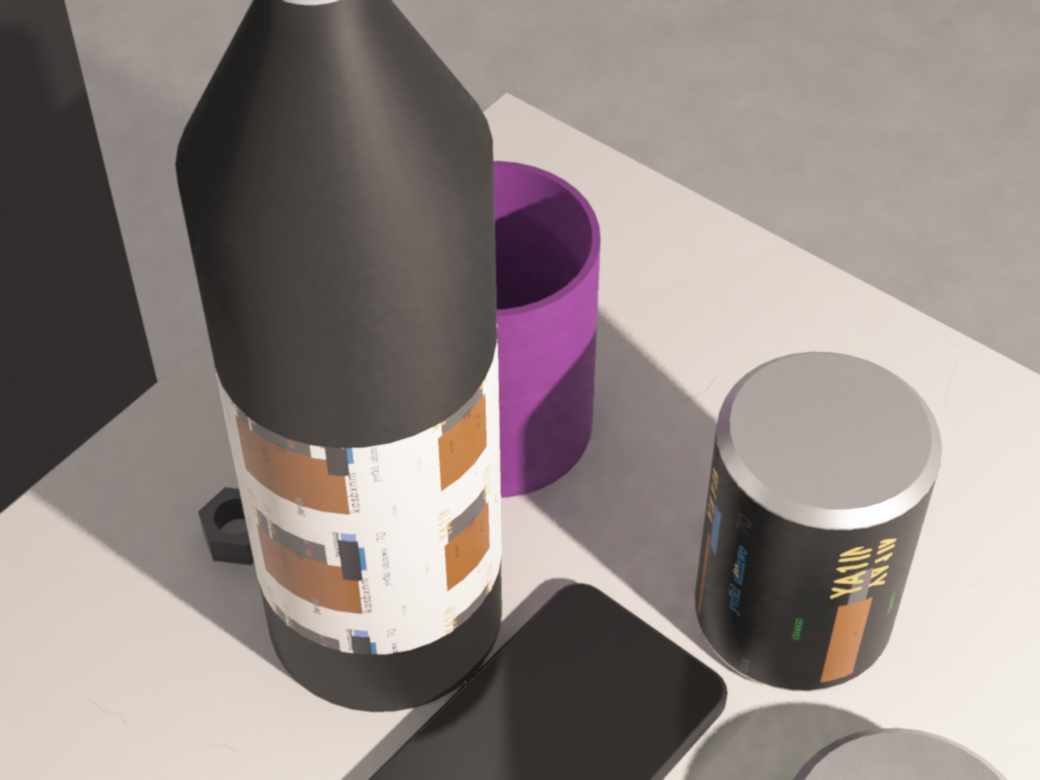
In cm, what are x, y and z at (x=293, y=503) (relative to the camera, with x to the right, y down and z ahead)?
(-7.0, 3.5, 56.3)

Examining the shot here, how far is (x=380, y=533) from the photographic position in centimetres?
56.9

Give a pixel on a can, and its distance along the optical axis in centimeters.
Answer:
(813,517), 57.6 centimeters

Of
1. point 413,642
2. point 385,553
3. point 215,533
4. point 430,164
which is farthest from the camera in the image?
point 215,533

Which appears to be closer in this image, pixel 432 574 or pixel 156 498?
pixel 432 574

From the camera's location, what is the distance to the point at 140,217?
6.359 feet

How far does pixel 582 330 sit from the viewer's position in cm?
66.5

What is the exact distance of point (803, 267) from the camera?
2.604 feet

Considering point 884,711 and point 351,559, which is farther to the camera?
point 884,711

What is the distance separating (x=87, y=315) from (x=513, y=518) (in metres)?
0.662

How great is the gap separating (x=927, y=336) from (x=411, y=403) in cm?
31.8

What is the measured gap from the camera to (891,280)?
1.877 m

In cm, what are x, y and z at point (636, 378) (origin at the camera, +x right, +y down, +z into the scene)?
(4.8, -0.5, 75.4)

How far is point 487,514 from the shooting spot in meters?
0.604

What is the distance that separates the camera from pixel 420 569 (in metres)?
0.591

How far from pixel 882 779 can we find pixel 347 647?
184 mm

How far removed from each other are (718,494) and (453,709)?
0.412 ft

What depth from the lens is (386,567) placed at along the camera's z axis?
0.584 meters
